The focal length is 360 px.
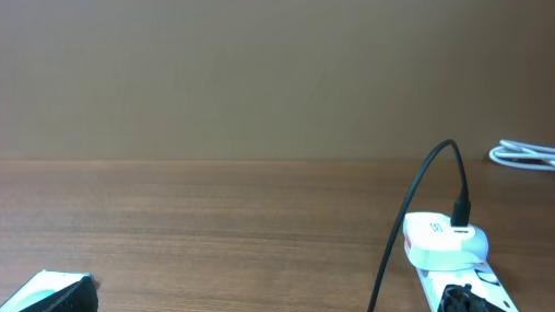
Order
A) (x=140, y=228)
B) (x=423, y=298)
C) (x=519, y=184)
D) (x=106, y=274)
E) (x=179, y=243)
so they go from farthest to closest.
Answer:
(x=519, y=184), (x=140, y=228), (x=179, y=243), (x=106, y=274), (x=423, y=298)

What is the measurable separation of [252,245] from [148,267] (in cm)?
12.0

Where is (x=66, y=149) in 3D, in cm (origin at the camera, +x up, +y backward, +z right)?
(1.3, -67.2, -40.8)

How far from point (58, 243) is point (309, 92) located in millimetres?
427

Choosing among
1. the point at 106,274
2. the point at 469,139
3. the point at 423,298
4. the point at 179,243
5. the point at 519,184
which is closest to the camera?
the point at 423,298

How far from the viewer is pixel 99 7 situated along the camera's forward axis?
0.564 meters

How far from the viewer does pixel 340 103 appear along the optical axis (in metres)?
0.603

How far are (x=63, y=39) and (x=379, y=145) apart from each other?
0.567 m

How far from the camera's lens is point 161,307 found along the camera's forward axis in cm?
33.2

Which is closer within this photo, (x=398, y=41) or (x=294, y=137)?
(x=398, y=41)

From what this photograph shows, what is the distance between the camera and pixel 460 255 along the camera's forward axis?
0.324m

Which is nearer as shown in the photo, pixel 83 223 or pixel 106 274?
pixel 106 274

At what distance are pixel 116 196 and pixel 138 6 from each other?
0.301 metres

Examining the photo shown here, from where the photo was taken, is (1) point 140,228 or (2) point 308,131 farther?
(2) point 308,131

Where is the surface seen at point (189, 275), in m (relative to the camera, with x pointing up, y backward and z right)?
(-0.128, -0.372, -0.094)

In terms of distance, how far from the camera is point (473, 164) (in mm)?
608

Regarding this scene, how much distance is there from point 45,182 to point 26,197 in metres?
0.056

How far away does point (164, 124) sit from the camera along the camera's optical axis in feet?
2.095

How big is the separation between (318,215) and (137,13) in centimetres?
42.3

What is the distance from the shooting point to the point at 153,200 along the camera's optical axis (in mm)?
523

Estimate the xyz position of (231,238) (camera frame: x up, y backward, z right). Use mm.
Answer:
(-101, -433, -57)

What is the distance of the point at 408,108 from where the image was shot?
1.968 feet

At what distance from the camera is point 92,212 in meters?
0.495
